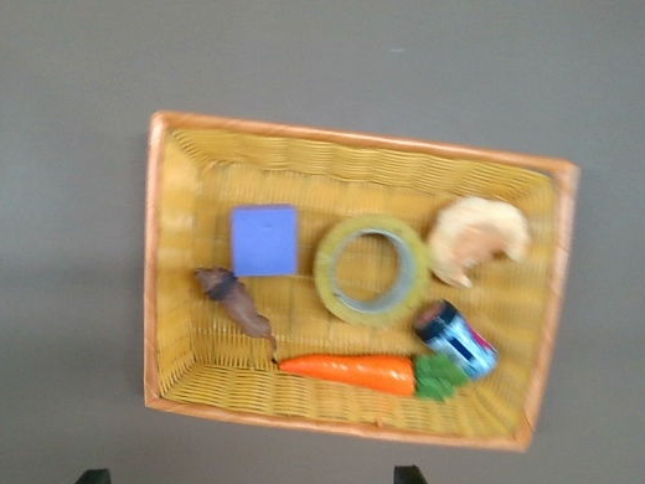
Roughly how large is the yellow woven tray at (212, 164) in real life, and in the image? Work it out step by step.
True span ~ 40.0 cm
Edges: (145, 260), (560, 307)
Apparent span = sqrt((560 - 145)**2 + (307 - 260)**2) = 418 px
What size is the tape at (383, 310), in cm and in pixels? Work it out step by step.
True span ~ 11.2 cm
Edges: (314, 270), (427, 270)
Apparent span = 427 - 314 = 113 px
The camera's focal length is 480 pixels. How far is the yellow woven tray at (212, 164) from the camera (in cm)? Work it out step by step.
Depth = focal length * true span / apparent span = 480 * 40.0 / 418 = 45.9 cm
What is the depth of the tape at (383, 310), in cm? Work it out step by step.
Depth = focal length * true span / apparent span = 480 * 11.2 / 113 = 47.6 cm
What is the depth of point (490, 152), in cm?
43.5
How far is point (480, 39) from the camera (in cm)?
47.7
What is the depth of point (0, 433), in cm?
53.7
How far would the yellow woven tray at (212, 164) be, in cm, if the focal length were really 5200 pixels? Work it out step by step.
Depth = focal length * true span / apparent span = 5200 * 40.0 / 418 = 497.6 cm
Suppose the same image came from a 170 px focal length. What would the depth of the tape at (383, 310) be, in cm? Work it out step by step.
Depth = focal length * true span / apparent span = 170 * 11.2 / 113 = 16.8 cm
